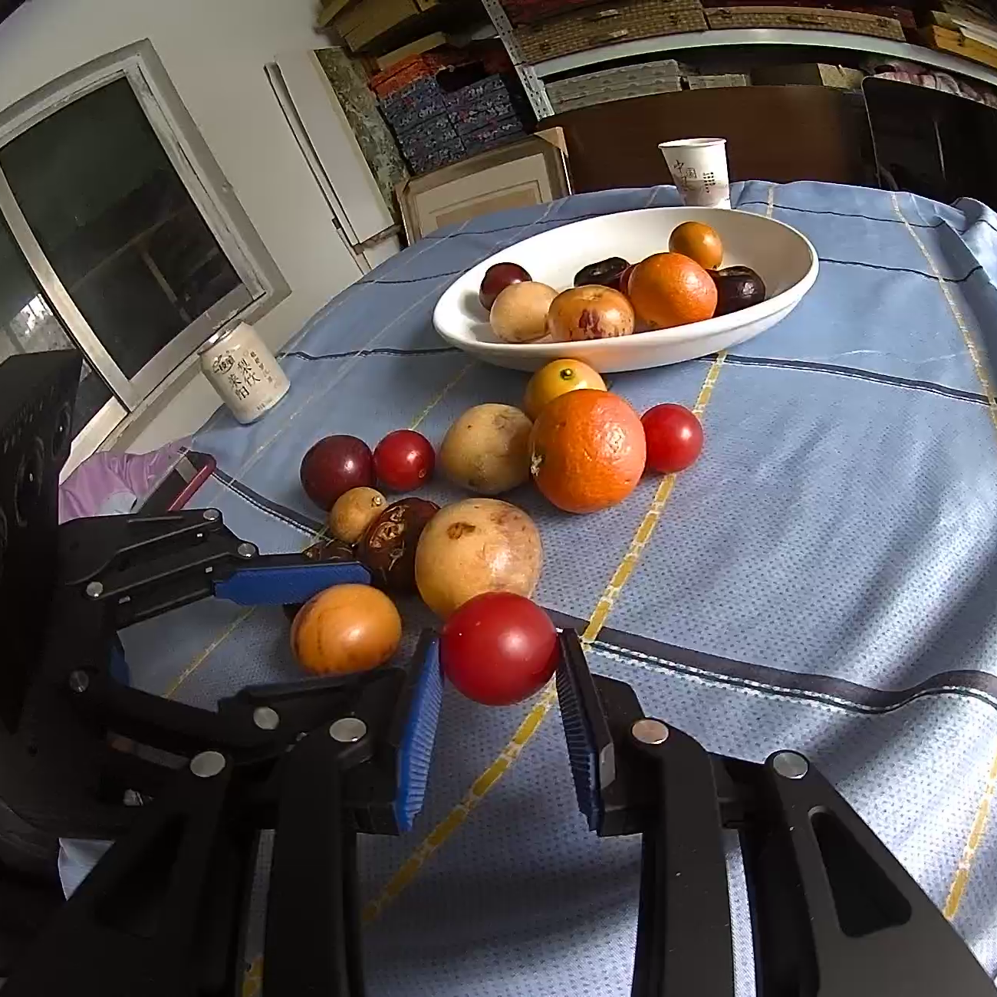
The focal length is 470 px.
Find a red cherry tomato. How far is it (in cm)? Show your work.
Pixel: (500, 649)
Endpoints: (439, 652), (556, 645)
Size in pixels = √((556 − 439)² + (652 − 645)²) = 117 px
Real size ≈ 2.9 cm
Distance = focal length × real size / size in pixels = 470 × 2.9 / 117 = 11.6 cm
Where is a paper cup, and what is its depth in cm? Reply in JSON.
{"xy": [698, 173], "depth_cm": 34.8}
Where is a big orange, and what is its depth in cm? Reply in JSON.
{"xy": [587, 449], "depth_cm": 15.5}
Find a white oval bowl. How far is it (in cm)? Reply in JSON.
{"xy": [767, 307], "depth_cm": 17.4}
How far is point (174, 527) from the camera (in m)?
0.156
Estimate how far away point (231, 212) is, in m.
1.053
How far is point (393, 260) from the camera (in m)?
0.625
